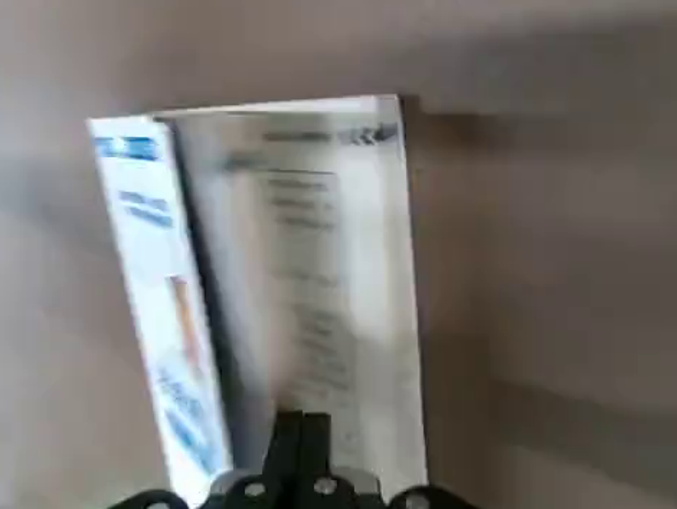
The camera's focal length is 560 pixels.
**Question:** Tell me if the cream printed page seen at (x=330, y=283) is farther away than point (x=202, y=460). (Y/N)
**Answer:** N

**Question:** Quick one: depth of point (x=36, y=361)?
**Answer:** 47.6 cm

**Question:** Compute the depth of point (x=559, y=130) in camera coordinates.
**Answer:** 13.9 cm

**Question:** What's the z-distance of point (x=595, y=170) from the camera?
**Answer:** 13.7 cm

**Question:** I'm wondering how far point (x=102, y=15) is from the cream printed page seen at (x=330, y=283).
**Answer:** 17.9 cm

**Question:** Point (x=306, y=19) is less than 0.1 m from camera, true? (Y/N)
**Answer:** N

